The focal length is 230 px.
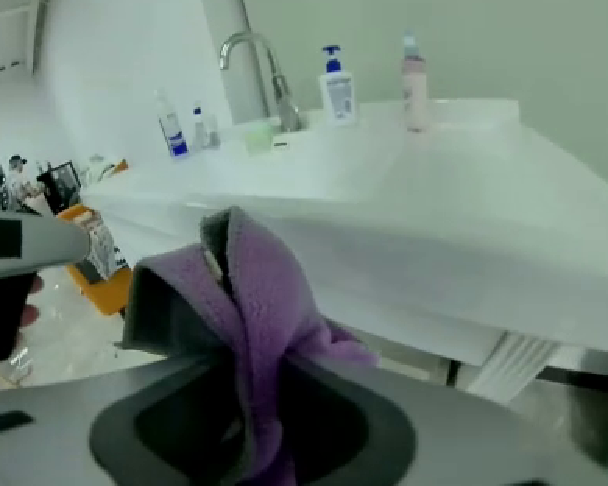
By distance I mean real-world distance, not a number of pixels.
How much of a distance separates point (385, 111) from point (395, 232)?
1.535 feet

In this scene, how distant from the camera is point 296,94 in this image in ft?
2.369

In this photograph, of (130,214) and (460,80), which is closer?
(130,214)

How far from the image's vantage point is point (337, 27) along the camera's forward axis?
54.0cm

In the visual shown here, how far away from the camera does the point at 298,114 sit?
526mm

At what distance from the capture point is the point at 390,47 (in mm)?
524

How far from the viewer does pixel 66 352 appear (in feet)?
2.938

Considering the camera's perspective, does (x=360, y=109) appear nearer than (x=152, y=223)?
No

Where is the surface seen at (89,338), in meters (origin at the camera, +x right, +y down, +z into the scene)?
(-1.239, 0.602, 0.991)

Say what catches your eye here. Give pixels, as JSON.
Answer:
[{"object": "purple cloth", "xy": [272, 298]}]

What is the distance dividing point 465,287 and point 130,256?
780 millimetres

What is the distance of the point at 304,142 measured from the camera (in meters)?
0.507

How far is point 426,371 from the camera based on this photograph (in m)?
0.277

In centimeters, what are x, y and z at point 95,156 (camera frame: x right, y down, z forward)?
(-173.1, -73.1, 142.5)

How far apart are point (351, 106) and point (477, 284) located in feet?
1.499

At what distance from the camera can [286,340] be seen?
0.315 feet

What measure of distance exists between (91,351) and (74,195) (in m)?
2.597
